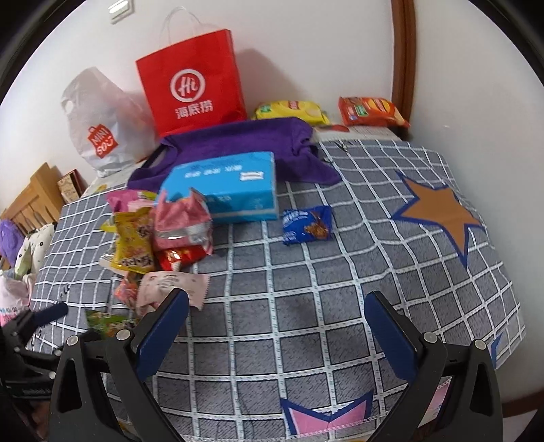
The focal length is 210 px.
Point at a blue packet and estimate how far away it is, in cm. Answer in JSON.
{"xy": [308, 224], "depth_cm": 23.7}
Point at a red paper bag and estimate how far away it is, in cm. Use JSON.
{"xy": [194, 85], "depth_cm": 36.4}
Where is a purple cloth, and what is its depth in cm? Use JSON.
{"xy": [238, 143], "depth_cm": 42.3}
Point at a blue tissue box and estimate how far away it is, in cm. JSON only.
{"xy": [228, 190], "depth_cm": 22.9}
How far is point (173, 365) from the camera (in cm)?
15.6
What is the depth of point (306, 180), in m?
0.310
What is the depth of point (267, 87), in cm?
48.4
